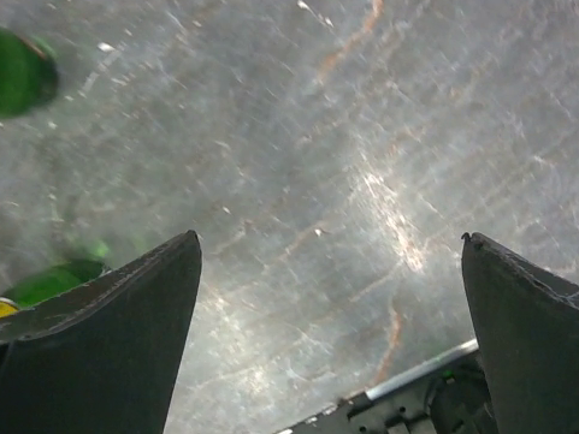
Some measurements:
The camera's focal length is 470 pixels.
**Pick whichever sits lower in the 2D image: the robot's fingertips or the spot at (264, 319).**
the spot at (264, 319)

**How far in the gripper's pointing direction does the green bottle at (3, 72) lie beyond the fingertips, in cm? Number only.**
17.1

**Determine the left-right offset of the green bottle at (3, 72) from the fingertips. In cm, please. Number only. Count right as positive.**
-21.2

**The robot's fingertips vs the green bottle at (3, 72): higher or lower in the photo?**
lower

